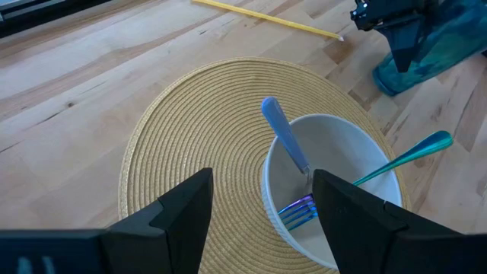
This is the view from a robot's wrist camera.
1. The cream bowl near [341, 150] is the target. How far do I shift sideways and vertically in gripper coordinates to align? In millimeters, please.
115 right, then 69 down
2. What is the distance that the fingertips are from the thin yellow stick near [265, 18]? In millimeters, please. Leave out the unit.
426
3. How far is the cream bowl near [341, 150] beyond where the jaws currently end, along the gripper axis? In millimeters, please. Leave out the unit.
204
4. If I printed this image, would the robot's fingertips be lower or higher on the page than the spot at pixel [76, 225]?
higher
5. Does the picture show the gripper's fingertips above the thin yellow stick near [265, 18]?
no
